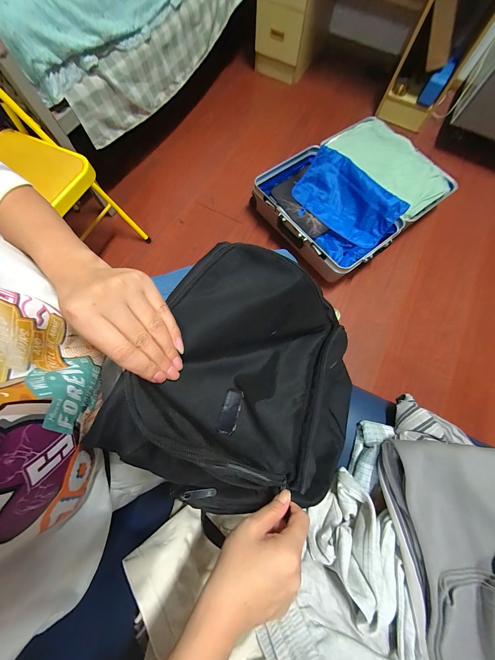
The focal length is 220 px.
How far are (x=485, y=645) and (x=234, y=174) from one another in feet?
5.842

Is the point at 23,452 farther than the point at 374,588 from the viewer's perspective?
No

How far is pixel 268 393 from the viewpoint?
31.8cm

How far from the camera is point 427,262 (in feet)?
4.031

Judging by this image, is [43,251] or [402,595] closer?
[43,251]

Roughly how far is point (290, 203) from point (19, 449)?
1330 mm

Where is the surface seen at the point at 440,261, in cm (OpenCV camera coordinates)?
(108.7, -38.8, 126.0)

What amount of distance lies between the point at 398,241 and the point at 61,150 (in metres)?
1.472

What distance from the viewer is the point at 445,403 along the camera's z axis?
3.112 ft

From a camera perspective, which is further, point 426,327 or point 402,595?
point 426,327

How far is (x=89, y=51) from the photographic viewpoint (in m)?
0.847

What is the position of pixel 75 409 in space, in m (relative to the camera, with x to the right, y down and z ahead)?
(-0.151, 0.070, 0.196)

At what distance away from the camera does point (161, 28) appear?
3.445 ft

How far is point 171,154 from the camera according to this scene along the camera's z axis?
1.298 m

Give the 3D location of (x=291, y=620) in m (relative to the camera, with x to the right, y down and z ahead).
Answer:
(0.063, 0.415, 0.319)

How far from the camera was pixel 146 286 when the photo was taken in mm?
207

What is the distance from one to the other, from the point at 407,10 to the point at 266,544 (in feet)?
9.322

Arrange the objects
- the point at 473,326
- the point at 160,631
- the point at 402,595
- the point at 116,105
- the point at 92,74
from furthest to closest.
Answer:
the point at 473,326
the point at 116,105
the point at 92,74
the point at 402,595
the point at 160,631

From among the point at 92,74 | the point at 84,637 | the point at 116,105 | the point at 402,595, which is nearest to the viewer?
the point at 84,637

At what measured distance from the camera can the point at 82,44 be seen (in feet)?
2.681

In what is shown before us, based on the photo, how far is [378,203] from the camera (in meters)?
1.034

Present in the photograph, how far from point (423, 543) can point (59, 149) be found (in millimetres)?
1430

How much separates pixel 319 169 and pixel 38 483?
1.414m
